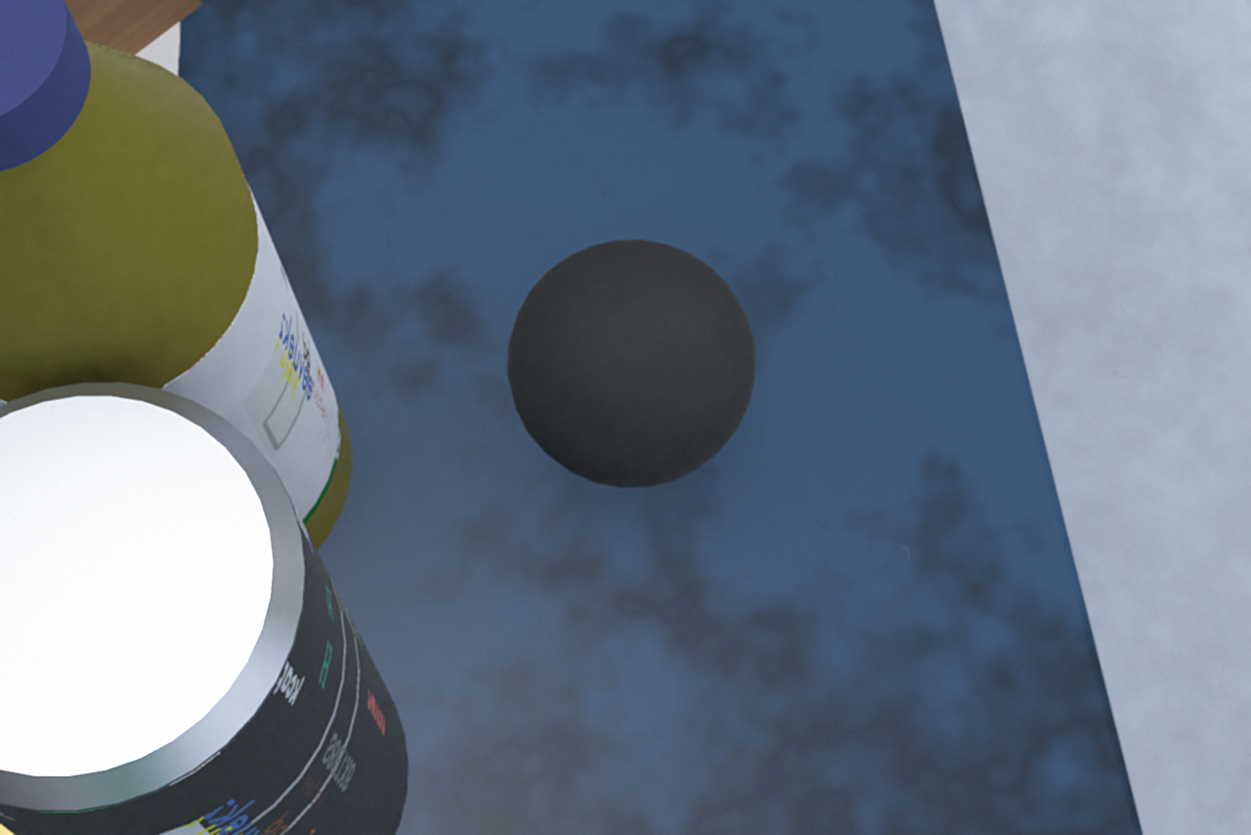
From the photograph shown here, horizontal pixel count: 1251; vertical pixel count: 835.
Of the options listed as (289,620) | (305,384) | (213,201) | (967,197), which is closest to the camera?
(289,620)

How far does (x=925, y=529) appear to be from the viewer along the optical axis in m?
0.468

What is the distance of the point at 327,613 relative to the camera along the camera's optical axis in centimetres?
36.4

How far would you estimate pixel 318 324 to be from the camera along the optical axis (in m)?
0.492

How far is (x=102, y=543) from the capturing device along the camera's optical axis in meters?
0.344

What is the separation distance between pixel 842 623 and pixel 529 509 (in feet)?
0.219

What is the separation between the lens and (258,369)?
0.401 meters

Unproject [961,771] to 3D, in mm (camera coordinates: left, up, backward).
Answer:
(-64, -67, -449)

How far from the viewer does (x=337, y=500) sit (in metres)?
0.469

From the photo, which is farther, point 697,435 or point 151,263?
point 697,435

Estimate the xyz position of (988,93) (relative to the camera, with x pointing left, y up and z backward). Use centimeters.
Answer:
(-19.9, 17.8, -129.7)

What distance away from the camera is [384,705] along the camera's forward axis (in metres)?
0.424

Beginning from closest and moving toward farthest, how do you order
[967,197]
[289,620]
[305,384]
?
[289,620], [305,384], [967,197]

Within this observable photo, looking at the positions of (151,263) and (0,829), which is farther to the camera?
(0,829)

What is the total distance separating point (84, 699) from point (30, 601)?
0.057 ft

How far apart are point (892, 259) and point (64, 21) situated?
0.213m

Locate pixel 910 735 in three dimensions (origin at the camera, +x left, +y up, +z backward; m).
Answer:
(-0.055, -0.061, -0.452)

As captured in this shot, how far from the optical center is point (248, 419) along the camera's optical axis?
0.408m

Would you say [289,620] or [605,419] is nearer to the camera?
[289,620]

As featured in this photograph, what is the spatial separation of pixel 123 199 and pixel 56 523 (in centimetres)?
4.9

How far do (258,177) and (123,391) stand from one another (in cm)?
15.8

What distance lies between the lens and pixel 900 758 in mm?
450

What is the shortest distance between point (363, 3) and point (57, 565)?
213mm
